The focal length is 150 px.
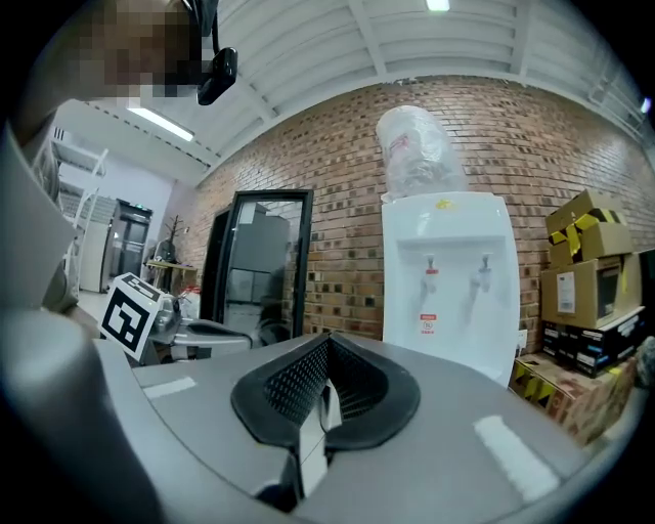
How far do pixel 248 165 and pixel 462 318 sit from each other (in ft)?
7.27

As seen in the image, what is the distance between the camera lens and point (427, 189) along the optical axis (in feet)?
1.12

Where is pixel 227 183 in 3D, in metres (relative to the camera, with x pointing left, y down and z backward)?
(1.353, -1.020, -1.724)

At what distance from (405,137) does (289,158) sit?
115.9 cm

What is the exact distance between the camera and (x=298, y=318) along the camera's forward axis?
0.53 meters

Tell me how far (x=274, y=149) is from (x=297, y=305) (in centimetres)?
162.3

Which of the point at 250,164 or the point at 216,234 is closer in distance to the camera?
the point at 216,234

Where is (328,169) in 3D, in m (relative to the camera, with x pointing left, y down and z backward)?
(0.008, -0.633, -0.988)

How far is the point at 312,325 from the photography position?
83.2cm

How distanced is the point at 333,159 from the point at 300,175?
281 mm

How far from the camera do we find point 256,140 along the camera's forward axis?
1.66 m

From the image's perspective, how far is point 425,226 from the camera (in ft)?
0.96

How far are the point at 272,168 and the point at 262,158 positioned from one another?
13.73 inches

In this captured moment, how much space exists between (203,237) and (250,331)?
6.245ft

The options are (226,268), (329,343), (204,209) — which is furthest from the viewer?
(204,209)

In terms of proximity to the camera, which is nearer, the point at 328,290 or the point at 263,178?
the point at 328,290

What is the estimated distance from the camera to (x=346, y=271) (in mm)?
802

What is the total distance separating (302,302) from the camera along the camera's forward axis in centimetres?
54.9

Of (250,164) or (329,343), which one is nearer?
(329,343)

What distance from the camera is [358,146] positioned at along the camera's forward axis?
2.998ft

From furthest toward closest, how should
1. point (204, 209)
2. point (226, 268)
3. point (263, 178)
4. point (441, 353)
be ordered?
1. point (204, 209)
2. point (263, 178)
3. point (226, 268)
4. point (441, 353)

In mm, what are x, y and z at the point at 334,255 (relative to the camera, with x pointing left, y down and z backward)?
(-28, -26, -851)

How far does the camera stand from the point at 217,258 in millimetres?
848
